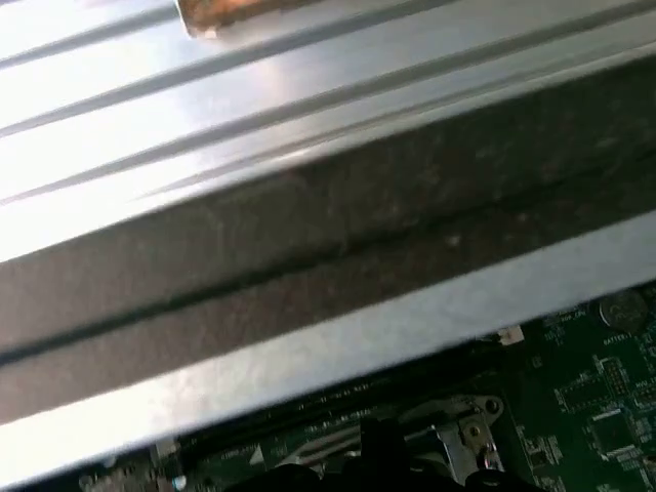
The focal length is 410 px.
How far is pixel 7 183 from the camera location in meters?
0.194

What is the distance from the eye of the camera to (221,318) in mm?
34

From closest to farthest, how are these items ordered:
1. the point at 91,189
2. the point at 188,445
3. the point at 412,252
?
1. the point at 412,252
2. the point at 188,445
3. the point at 91,189

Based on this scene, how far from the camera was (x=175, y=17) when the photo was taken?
0.717 ft

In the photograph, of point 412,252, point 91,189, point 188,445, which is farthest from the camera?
point 91,189

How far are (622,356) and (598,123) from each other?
0.608 ft

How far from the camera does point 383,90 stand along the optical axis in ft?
0.696

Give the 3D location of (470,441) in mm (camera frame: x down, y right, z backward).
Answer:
(78, 58, -166)

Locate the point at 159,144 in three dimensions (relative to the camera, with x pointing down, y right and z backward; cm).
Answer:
(-5.4, -8.7, -20.8)

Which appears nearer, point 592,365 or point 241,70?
point 592,365

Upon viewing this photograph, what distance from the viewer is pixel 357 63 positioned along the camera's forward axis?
0.215m

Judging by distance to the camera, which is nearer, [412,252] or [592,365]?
[412,252]

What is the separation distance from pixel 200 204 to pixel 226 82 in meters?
0.204

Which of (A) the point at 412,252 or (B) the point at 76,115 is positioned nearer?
(A) the point at 412,252

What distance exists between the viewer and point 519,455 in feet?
0.559

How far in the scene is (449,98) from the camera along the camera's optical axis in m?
0.211

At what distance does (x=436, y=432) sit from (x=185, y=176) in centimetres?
16.7

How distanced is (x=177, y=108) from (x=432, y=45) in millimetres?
138

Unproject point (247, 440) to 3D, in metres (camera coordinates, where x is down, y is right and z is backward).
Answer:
(0.081, -0.034, -0.173)

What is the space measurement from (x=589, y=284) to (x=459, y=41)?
0.220 m

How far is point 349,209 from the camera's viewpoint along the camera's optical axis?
3.3cm

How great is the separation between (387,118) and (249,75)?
7.7 centimetres

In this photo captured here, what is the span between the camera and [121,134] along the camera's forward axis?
207 mm
